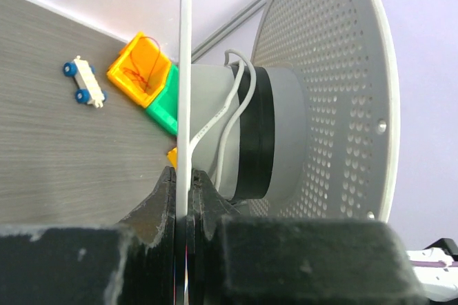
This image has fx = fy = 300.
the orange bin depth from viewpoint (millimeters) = 806
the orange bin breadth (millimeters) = 128
